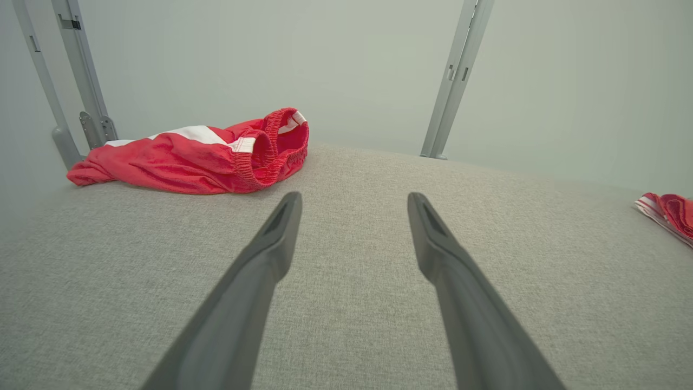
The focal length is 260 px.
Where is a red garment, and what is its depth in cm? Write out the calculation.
Location: (196, 158)
Edges: (80, 185), (307, 142)
Span in pixels = √((307 - 80)² + (185 - 142)²) = 231 px
True span ≈ 28.1 cm
Distance from the camera = focal length · true span / span in pixels = 260 · 28.1 / 231 = 31.6 cm
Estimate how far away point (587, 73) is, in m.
0.690
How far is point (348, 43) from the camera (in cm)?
67.1
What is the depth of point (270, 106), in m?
0.757
